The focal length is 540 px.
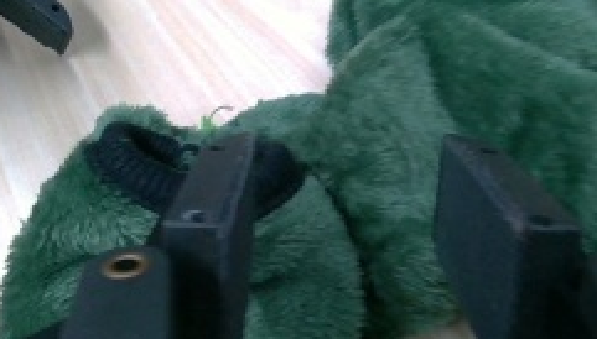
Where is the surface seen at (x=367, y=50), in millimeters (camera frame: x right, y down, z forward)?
(19, -32, 144)

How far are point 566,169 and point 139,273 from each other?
101 millimetres

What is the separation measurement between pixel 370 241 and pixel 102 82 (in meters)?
0.140

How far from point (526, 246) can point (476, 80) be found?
0.249 feet

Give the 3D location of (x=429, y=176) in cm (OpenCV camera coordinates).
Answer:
(3.2, 0.2, 13.1)

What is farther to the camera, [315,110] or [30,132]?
[30,132]

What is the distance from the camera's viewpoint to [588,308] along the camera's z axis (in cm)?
6.2

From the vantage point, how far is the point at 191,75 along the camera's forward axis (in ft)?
0.693

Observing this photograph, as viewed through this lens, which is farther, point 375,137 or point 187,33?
point 187,33

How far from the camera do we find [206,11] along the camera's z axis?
23.0 cm

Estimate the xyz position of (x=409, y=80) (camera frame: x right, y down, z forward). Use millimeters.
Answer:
(29, -23, 139)

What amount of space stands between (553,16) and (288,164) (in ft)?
0.275

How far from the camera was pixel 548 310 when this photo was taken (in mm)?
71

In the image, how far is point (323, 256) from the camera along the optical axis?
0.404ft

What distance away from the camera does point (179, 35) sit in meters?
0.224

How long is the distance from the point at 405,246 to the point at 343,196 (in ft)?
0.061

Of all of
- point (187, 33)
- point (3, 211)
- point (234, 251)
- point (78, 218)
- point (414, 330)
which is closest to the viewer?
point (234, 251)

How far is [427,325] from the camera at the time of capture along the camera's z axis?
0.437 ft

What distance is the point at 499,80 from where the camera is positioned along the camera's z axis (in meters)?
0.132

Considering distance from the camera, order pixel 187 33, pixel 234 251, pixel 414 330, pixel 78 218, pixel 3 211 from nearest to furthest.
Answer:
pixel 234 251
pixel 78 218
pixel 414 330
pixel 3 211
pixel 187 33

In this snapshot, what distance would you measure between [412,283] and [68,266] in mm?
75

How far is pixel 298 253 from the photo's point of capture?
0.119 metres

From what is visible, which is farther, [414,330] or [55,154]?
[55,154]
